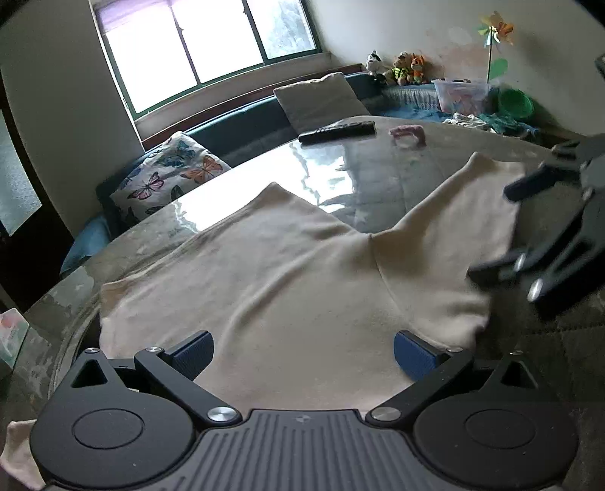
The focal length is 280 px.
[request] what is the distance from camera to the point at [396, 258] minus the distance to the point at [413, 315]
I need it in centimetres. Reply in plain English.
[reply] My estimate is 4.2 cm.
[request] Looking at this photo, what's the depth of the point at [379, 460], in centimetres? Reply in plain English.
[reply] It's 4.7 cm away.
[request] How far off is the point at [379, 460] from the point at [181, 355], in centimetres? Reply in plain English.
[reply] The distance is about 9.0 cm.
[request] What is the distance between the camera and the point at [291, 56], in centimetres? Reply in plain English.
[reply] Approximately 232.7 cm.
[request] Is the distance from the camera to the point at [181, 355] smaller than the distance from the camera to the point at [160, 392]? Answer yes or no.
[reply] No.
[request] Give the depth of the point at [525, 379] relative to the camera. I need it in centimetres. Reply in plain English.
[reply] Around 6.5 cm.
